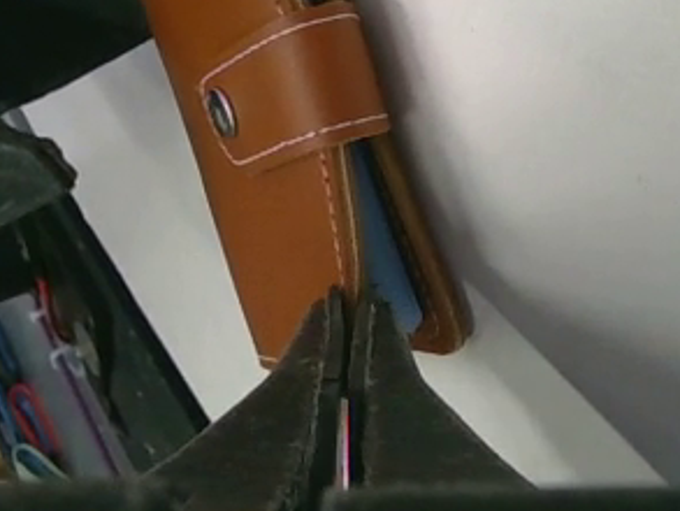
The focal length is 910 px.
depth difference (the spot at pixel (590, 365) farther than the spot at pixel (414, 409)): 0.040m.
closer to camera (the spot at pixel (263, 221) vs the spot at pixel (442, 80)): The spot at pixel (442, 80).
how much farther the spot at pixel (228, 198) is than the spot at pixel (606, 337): 0.050m.
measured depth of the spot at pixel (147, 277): 0.348m.
